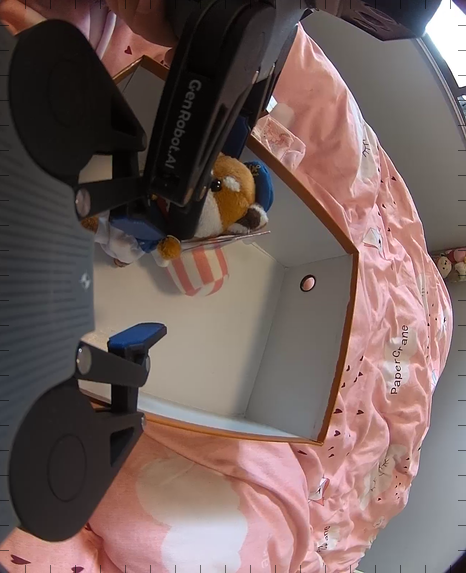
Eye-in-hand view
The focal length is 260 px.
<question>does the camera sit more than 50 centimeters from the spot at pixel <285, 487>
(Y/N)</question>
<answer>N</answer>
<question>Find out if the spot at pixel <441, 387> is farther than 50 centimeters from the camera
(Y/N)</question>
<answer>Y</answer>
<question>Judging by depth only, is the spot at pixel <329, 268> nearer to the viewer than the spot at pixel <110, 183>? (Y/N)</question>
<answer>N</answer>
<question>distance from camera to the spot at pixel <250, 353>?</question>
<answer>30 centimeters</answer>
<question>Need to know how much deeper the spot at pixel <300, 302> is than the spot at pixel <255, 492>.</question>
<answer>9 centimeters</answer>
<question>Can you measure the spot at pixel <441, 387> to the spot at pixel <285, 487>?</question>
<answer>182 centimeters</answer>
